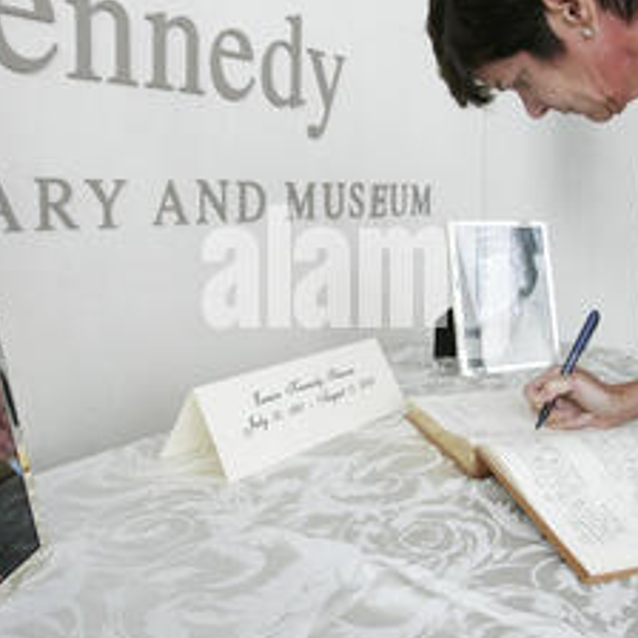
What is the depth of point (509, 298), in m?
1.23
